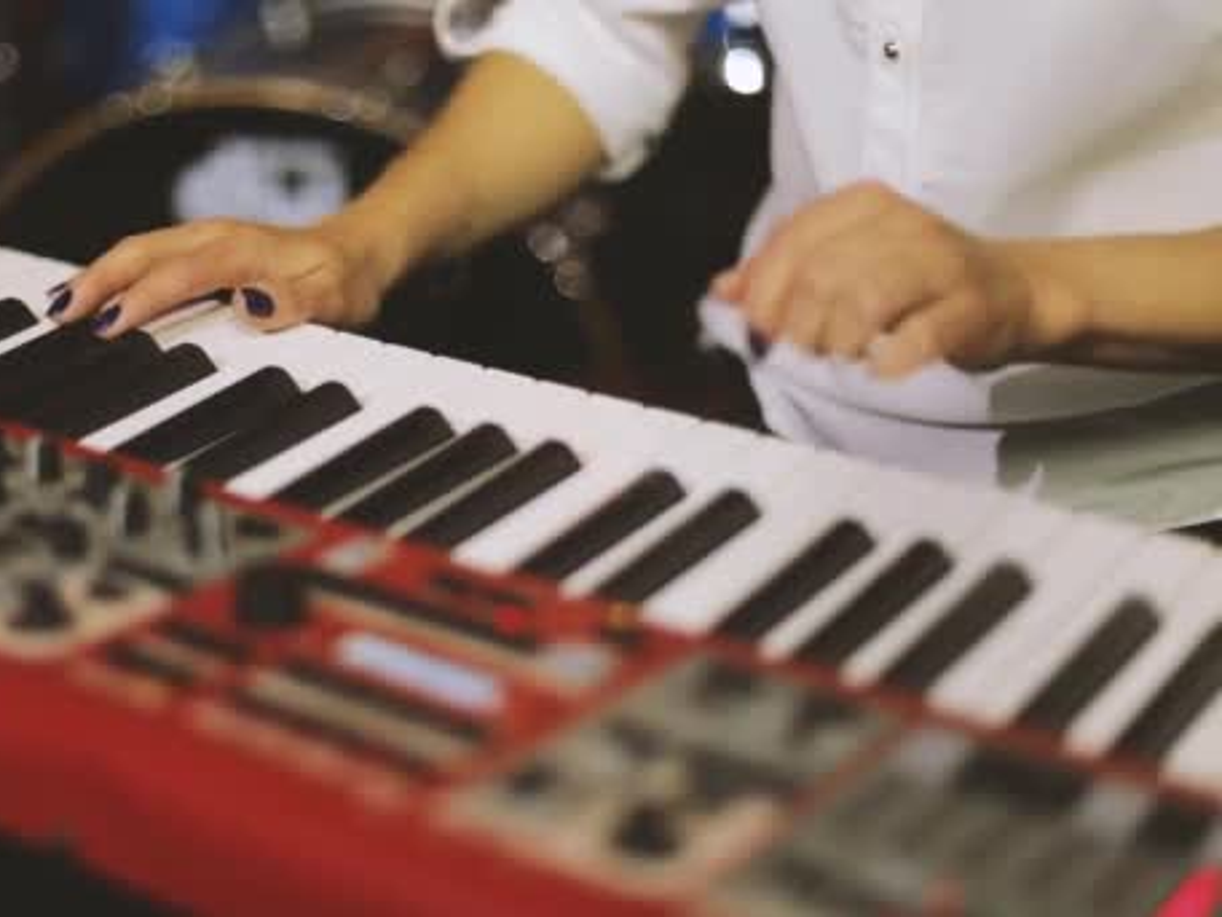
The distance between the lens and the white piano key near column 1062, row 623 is 112.6 centimeters.
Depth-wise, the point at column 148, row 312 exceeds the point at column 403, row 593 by 27.8 centimeters.
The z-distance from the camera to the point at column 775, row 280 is 111.3 centimeters.
